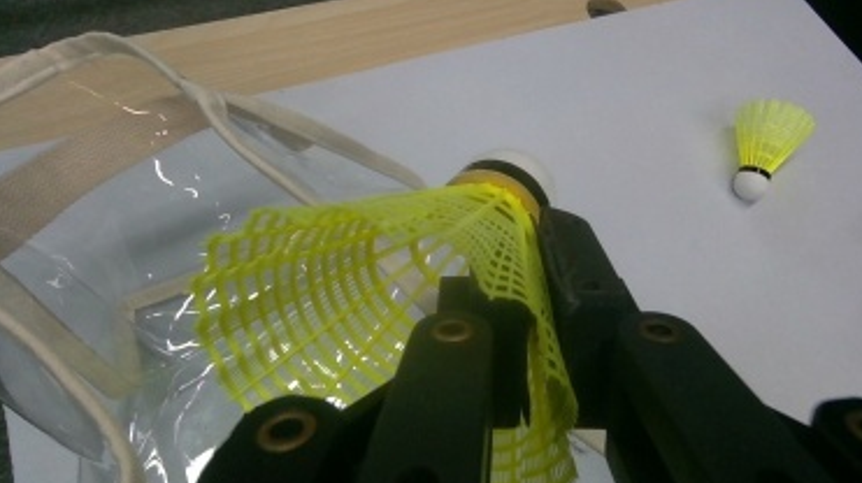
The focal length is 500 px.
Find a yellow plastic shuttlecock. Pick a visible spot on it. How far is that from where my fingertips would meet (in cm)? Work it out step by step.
Where the fingertips would meet: pixel (521, 249), depth ≈ 11.2 cm
Yellow plastic shuttlecock: pixel (772, 121), depth ≈ 42.2 cm
Forward = object depth - fingertip depth = 42.2 - 11.2 = 31.0 cm
Right of the fingertips ≈ 24.2 cm
Down from the fingertips ≈ -8.9 cm
Total distance = √(forward² + right² + down²) = √(31.0² + 24.2² + (-8.9)²) = 40.3 cm
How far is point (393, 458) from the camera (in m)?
0.05
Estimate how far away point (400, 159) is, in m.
0.38
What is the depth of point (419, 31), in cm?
47.1
